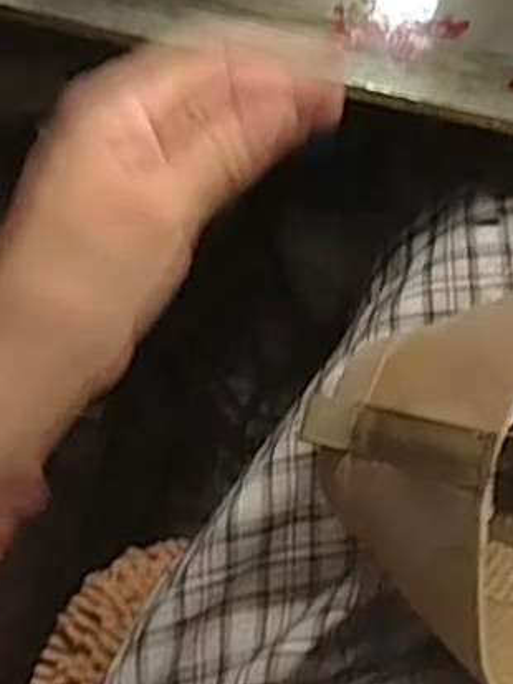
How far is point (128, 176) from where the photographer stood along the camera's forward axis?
0.285 m

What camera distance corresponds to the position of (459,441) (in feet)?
1.203

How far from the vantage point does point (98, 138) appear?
0.284m

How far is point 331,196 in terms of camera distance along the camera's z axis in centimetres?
105.3

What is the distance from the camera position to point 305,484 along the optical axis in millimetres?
475

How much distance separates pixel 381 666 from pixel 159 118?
277 mm

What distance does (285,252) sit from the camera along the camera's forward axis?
3.461 ft

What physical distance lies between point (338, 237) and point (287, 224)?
0.058 meters

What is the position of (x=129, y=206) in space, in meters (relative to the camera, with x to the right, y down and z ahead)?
(-0.036, -0.039, 0.286)

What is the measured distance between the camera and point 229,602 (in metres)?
0.473

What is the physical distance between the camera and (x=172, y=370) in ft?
3.395

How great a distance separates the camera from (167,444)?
1.031m

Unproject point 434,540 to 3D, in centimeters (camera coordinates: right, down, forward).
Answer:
(6.5, 7.0, 36.9)

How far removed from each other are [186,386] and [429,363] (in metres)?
0.655

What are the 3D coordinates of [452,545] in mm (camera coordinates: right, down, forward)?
(70, 70, 361)

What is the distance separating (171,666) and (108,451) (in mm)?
563
